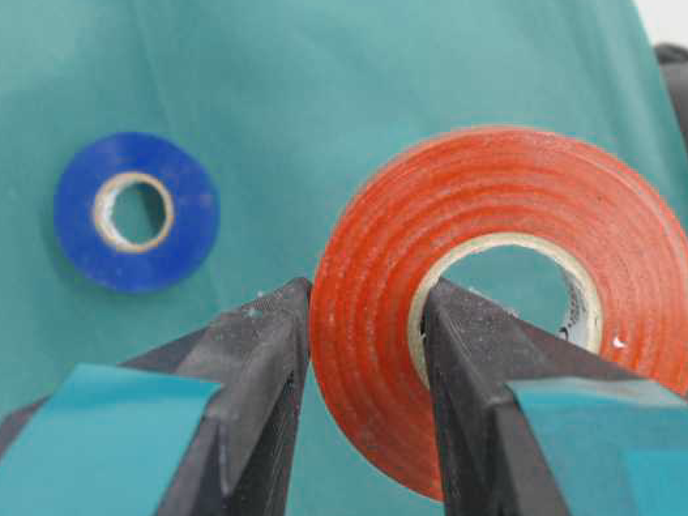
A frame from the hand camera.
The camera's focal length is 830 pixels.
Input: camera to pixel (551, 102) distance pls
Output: ~0.415m
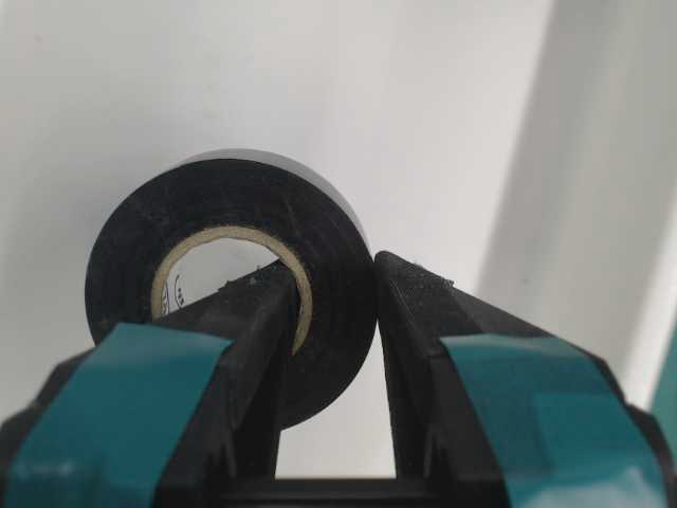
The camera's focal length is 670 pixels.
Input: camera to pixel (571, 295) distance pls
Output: ~0.193m
